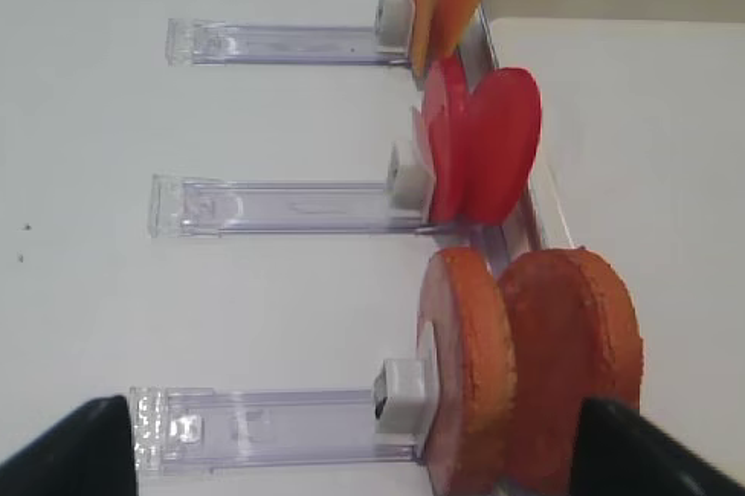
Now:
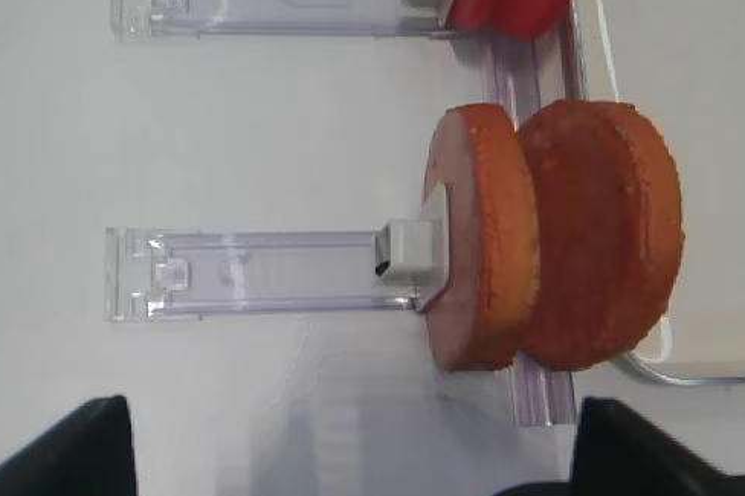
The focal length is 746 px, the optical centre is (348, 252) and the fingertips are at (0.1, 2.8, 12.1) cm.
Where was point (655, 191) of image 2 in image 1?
[609, 301]
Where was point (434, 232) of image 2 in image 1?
[425, 367]
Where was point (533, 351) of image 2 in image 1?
[527, 476]
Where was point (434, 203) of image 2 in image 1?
[423, 343]
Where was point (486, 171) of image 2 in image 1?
[461, 286]
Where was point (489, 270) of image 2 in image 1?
[470, 365]
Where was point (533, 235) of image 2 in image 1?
[506, 335]
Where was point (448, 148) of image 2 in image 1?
[431, 291]
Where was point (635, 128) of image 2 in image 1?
[587, 259]
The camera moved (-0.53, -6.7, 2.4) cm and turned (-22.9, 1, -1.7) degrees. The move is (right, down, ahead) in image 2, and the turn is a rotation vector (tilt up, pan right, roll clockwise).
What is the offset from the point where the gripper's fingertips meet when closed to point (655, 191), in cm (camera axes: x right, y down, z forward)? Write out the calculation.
Same point in image 1: (609, 301)
Lens distortion: small
Corrected for the turn = (609, 301) rotated by (22.9, -1, 1.7) degrees = (611, 2)
Disparity in y = 2 - 191 = -189 px
Pixels from centre = 2 - 252 = -250 px
Depth = (focal length · move down - pixels from centre · move ahead) / disparity = (746 · (-6.7) - (-250) · 2.4) / (-189) = (-4998.2 - (-600)) / (-189) = -4398.2 / (-189) = 23.3 cm
Right of the camera = (x - centre x) · depth / focal length = (655 - 348) · 23.3 / 746 = 9.6 cm
Down from the camera = (y - centre y) · depth / focal length = (191 - 252) · 23.3 / 746 = -1.9 cm
Offset = (right, down, depth) - fingertips = (9.6, -1.9, 23.3) - (0.1, 2.8, 12.1) = (9.5, -4.7, 11.2) cm
Between the fingers? no
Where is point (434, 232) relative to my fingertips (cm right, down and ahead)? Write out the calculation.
Same point in image 1: (425, 367)
Lens distortion: small
Corrected for the turn = (425, 367) rotated by (22.9, -1, 1.7) degrees = (414, 66)
Disparity in y = 66 - 232 = -166 px
Pixels from centre = 66 - 252 = -186 px
Depth = (focal length · move down - pixels from centre · move ahead) / disparity = (746 · (-6.7) - (-186) · 2.4) / (-166) = (-4998.2 - (-446.4)) / (-166) = -4551.8 / (-166) = 27.4 cm
Right of the camera = (x - centre x) · depth / focal length = (434 - 348) · 27.4 / 746 = 3.2 cm
Down from the camera = (y - centre y) · depth / focal length = (232 - 252) · 27.4 / 746 = -0.7 cm
Offset = (right, down, depth) - fingertips = (3.2, -0.7, 27.4) - (0.1, 2.8, 12.1) = (3.1, -3.5, 15.3) cm
Between the fingers? no
